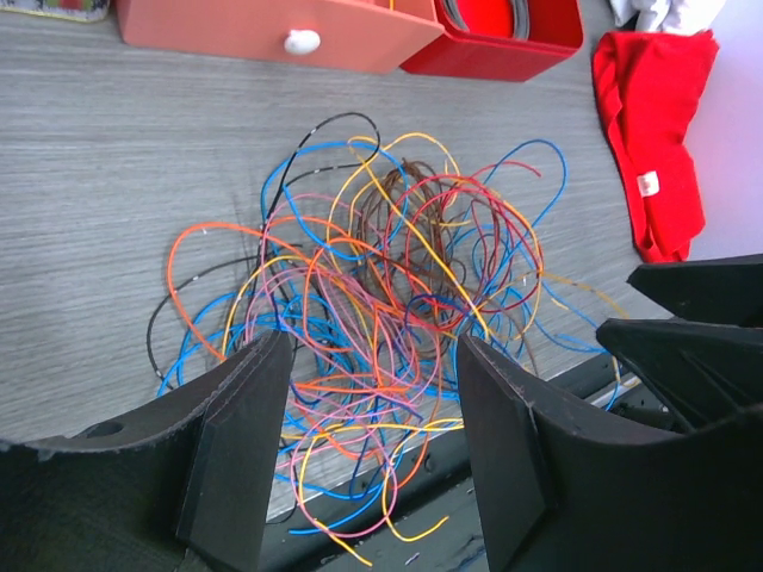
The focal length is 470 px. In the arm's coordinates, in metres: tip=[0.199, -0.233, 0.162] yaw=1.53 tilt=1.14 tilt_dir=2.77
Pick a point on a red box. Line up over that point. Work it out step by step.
Red box: at (459, 54)
Spot straight below the gripper: (223, 354)
Gap right in the picture ≈ 0.151 m
Gap up in the picture ≈ 0.227 m
Picture right, in the arm's axes = (cos(yaw), sin(yaw)) = (cos(1.53), sin(1.53)) = (0.041, 0.999)
Picture up, in the arm's axes = (-sin(yaw), cos(yaw)) = (-0.999, 0.041)
Move = gap right × picture right + gap up × picture up = 0.151 × (0.041, 0.999) + 0.227 × (-0.999, 0.041) = (-0.221, 0.160) m
Target = tip + move = (0.199, -0.233) + (-0.221, 0.160) = (-0.022, -0.073) m
Length of the move = √((-0.221)² + 0.160²) = 0.273 m
Lined up before the move (within 0.02 m)? 0.273 ≥ 0.02, so no
